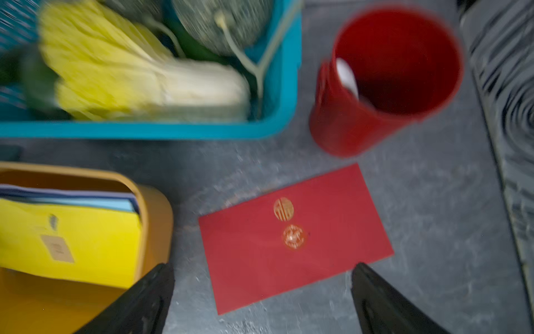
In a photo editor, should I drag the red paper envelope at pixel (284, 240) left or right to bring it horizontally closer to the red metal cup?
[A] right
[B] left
[A] right
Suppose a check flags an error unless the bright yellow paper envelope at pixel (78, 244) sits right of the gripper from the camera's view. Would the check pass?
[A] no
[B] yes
[A] no
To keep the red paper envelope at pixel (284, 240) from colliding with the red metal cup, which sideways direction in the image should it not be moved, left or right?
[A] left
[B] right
[B] right
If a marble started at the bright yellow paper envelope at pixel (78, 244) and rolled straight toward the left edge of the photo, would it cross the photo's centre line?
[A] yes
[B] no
[B] no
